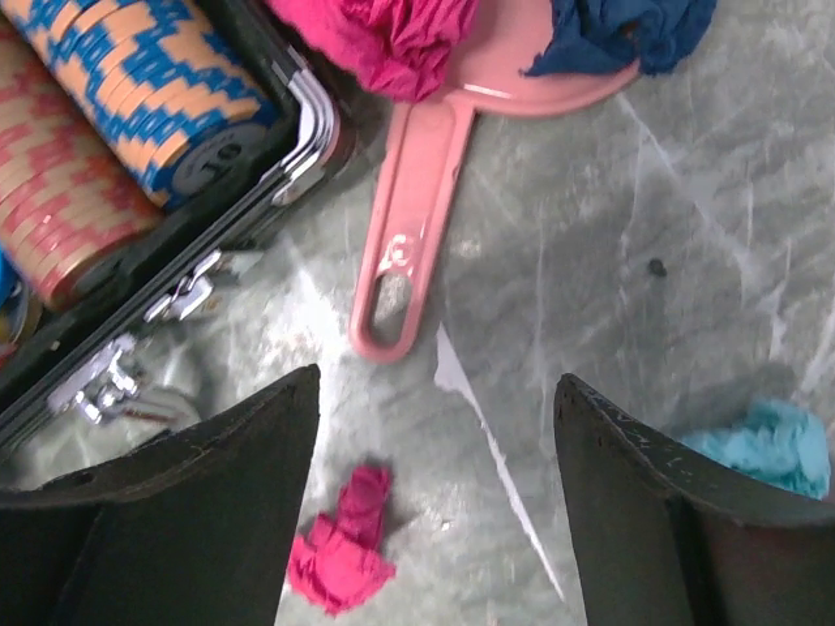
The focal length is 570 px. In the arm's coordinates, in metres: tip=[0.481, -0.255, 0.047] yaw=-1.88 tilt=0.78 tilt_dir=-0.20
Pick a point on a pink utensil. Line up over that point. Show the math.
Pink utensil: at (410, 222)
Spot straight below the gripper: (450, 361)
Offset right in the picture ≈ -0.011 m
Offset up in the picture ≈ 0.043 m
Picture right, in the arm's axes = (cos(yaw), sin(yaw)) = (cos(-1.88), sin(-1.88)) = (-0.304, -0.953)
Picture up, in the arm's axes = (-sin(yaw), cos(yaw)) = (0.953, -0.304)
Move = offset right × picture right + offset up × picture up = -0.011 × (-0.304, -0.953) + 0.043 × (0.953, -0.304) = (0.044, -0.003) m
New position = tip + move = (0.481, -0.255) + (0.044, -0.003) = (0.525, -0.258) m
Distance to move = √(0.044² + (-0.003)²) = 0.044 m
Lined up before the move (within 0.02 m)? 0.044 ≥ 0.02, so no
